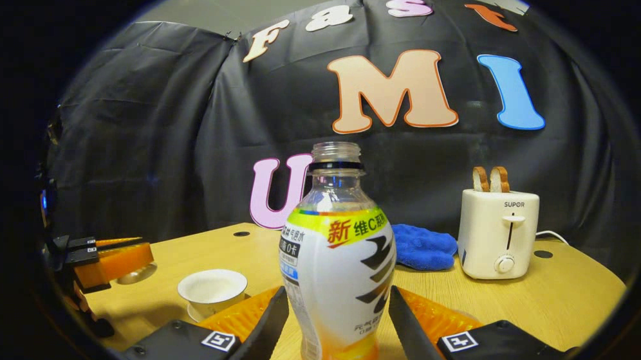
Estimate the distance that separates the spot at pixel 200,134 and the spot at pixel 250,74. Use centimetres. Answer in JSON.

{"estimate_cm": 40.3}

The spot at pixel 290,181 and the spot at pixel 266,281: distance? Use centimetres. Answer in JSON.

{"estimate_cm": 44.8}

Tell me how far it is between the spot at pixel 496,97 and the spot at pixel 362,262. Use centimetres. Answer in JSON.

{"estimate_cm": 61.2}

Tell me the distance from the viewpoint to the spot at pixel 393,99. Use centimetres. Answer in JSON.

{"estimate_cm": 52.6}

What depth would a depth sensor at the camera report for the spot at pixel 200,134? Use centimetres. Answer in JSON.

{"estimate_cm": 86.7}

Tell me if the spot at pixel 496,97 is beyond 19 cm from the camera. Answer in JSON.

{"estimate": true}

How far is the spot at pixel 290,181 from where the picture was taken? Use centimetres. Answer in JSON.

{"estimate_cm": 71.5}

